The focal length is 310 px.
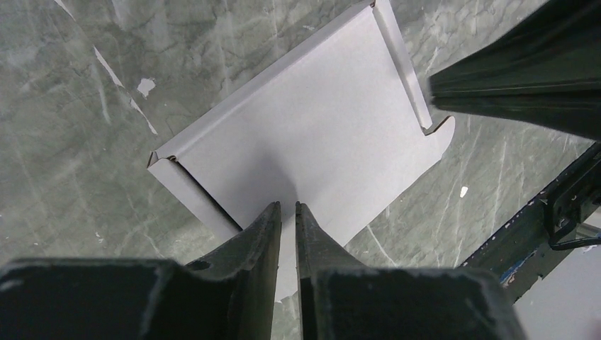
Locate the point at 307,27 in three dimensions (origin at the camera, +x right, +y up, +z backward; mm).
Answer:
(4, 76, -161)

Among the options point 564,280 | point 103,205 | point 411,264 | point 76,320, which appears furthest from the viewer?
point 564,280

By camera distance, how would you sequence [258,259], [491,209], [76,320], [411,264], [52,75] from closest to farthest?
[76,320]
[258,259]
[52,75]
[411,264]
[491,209]

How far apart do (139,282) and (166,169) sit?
104mm

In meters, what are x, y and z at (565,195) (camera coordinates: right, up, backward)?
(0.277, -0.024, -0.315)

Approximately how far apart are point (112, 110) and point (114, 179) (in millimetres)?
32

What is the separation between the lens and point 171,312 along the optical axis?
0.114ft

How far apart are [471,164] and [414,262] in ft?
0.307

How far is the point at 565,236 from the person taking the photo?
34.0 cm

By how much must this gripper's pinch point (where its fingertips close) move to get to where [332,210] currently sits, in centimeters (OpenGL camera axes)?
(2.4, -0.4, -2.1)

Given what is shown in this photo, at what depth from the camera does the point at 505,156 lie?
268 millimetres

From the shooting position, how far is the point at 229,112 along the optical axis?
5.22 inches

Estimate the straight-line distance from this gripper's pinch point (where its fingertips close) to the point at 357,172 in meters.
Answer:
0.046

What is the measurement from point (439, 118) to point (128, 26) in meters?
0.180

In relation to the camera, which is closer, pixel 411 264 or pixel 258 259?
pixel 258 259

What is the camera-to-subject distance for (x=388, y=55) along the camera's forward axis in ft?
0.516

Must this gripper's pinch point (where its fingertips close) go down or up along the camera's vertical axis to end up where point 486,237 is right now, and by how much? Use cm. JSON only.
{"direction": "down", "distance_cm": 4.5}

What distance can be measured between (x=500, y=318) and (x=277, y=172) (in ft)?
0.406

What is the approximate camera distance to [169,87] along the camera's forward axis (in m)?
0.140

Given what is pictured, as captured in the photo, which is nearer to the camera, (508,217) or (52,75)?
(52,75)

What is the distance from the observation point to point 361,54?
151 millimetres

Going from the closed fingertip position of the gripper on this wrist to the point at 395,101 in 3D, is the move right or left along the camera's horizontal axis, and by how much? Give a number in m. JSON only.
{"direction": "right", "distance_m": 0.058}

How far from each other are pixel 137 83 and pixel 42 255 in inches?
3.48

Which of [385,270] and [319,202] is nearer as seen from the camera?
[385,270]

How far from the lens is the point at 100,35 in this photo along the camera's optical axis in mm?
124

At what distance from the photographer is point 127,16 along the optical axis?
12.7 centimetres

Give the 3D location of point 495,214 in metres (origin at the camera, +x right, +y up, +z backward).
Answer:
(0.184, -0.040, -0.285)
